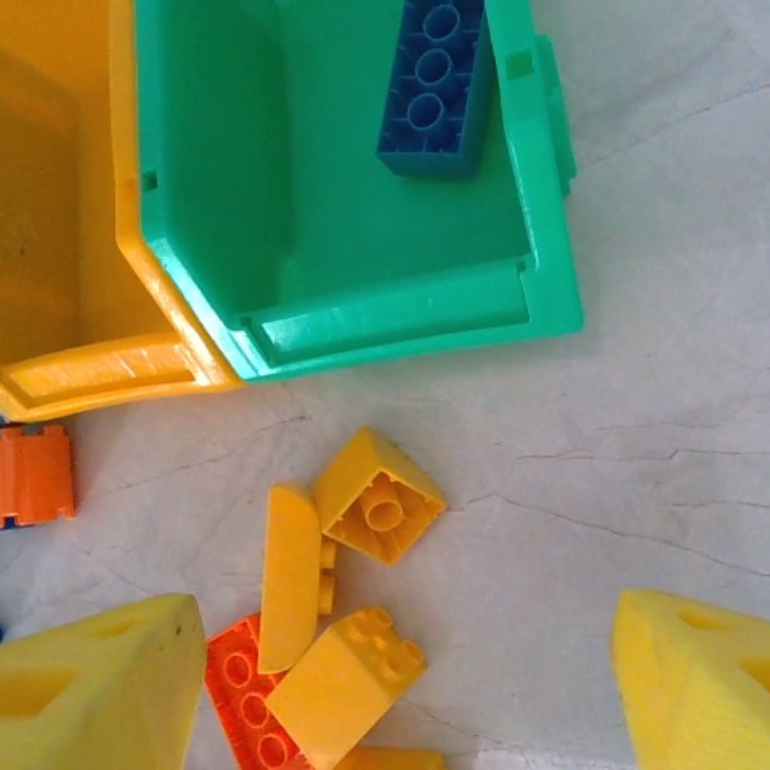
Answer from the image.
the blue brick at (443, 71) relative to the jaws, all three axes please
[cm] Answer: right 1.5 centimetres; up 7.5 centimetres; forward 18.2 centimetres
Report the distance the glossy yellow-orange plastic bin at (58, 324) lies ahead of the fingertips along the gripper's heading. [cm] Answer: 20.2 centimetres
How should I move, left or right, to get my gripper in line with the glossy yellow-orange plastic bin? Answer: left
